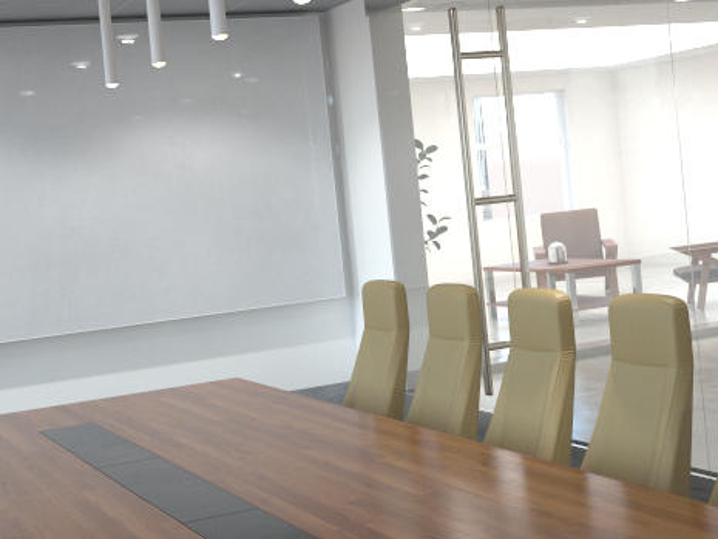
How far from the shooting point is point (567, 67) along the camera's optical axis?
338 inches

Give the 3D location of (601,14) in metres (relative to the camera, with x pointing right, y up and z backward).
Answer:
(1.46, 1.54, -8.18)

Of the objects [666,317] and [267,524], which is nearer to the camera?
[267,524]

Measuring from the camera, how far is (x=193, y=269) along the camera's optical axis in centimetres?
1150

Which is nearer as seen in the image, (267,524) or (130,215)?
(267,524)

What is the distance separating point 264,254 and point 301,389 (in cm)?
128

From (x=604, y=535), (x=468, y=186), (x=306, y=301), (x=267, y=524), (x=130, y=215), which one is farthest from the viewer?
(x=306, y=301)

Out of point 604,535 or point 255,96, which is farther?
point 255,96

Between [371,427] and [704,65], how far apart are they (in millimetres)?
2959

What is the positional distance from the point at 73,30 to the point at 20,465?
19.7 ft

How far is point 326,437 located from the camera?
5702 mm

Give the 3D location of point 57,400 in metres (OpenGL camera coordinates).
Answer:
(-2.44, -1.06, -11.27)

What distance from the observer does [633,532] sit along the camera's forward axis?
148 inches

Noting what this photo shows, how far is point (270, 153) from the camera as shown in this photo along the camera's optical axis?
1175 cm

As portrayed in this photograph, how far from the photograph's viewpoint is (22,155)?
10917 millimetres

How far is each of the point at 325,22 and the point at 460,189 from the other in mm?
2808

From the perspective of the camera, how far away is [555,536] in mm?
3811

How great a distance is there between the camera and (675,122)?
765 cm

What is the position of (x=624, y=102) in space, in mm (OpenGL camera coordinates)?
(1582, 993, -8076)

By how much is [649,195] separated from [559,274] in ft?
3.85

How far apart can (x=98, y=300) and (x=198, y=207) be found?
1.13 m

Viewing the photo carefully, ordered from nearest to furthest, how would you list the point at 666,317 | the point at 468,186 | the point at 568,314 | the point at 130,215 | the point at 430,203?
the point at 666,317 < the point at 568,314 < the point at 468,186 < the point at 430,203 < the point at 130,215

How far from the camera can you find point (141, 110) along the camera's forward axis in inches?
445
